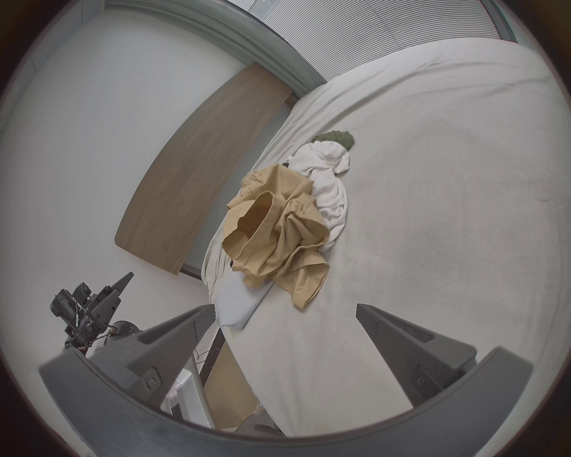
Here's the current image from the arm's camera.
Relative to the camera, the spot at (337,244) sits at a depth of 25 cm.
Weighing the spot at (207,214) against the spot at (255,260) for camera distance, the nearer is the spot at (255,260).
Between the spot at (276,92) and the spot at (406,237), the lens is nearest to the spot at (406,237).
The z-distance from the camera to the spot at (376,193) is 23 cm.
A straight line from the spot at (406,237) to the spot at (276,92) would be 126 cm long.
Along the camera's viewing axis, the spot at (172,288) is 76 cm out.
